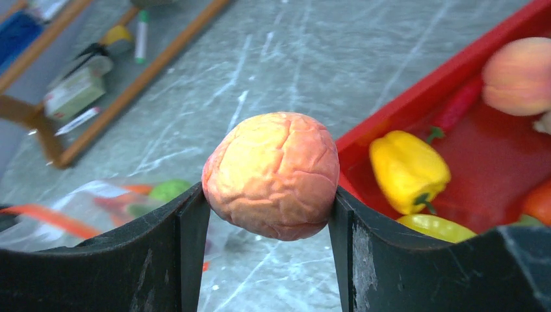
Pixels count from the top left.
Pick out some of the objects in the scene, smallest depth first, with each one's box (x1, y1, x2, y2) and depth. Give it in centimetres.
yellow bell pepper: [370, 131, 451, 214], 29.4 cm
red tray: [337, 0, 551, 233], 32.9 cm
red chili pepper: [426, 74, 484, 144], 33.2 cm
white green box: [45, 66, 106, 122], 53.6 cm
white marker: [55, 107, 101, 136], 54.1 cm
white marker: [135, 10, 149, 64], 55.3 cm
wooden frame: [0, 0, 230, 169], 56.9 cm

